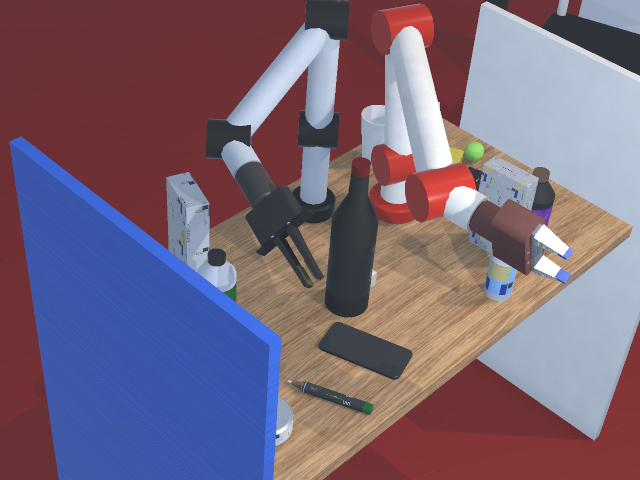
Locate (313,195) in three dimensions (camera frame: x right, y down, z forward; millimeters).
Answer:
(-12, -82, 2051)

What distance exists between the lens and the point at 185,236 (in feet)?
6.080

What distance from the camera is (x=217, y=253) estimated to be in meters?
1.794

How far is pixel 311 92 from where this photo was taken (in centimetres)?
190.7

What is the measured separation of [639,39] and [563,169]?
109.2cm

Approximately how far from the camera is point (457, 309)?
1.925m

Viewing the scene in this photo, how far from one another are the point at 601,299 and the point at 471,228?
0.935m

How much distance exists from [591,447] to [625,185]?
2.414ft

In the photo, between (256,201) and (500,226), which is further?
(256,201)

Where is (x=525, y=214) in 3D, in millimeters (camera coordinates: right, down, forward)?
(296, -37, 1596)

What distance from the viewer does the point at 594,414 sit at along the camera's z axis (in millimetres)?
2678

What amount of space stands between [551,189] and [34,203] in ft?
3.012

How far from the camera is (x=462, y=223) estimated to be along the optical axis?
1.669m

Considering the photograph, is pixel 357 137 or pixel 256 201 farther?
pixel 357 137

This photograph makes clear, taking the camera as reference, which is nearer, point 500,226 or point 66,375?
point 500,226

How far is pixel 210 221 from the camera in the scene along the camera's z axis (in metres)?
3.259

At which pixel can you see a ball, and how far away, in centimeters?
[474, 151], 223.2 centimeters

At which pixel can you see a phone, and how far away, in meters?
(366, 350), 1.825 meters

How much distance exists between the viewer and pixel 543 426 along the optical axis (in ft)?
9.000
